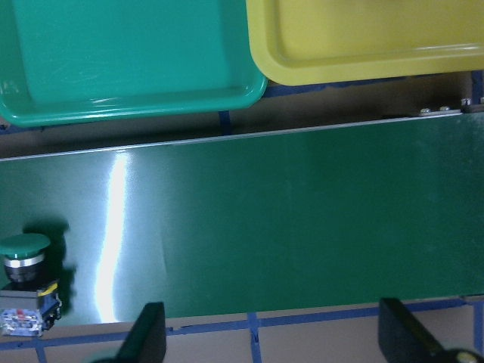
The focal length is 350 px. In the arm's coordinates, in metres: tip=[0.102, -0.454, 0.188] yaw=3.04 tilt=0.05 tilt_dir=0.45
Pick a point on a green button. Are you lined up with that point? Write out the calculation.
Green button: pixel (20, 246)
Where the gripper would land: (265, 231)
Error right in the image ≈ -0.193 m
Error up in the image ≈ -0.004 m
Image right, in the arm's axes = (cos(yaw), sin(yaw)) = (cos(3.04), sin(3.04)) = (-0.995, 0.101)
Image up, in the arm's axes = (-sin(yaw), cos(yaw)) = (-0.101, -0.995)
Move = error right × image right + error up × image up = -0.193 × (-0.995, 0.101) + (-0.004) × (-0.101, -0.995) = (0.192, -0.016) m
New position = tip + move = (0.102, -0.454) + (0.192, -0.016) = (0.294, -0.470) m
Distance to move = √(0.192² + (-0.016)²) = 0.193 m
Lined up (within 0.02 m)? 0.193 ≥ 0.02, so no
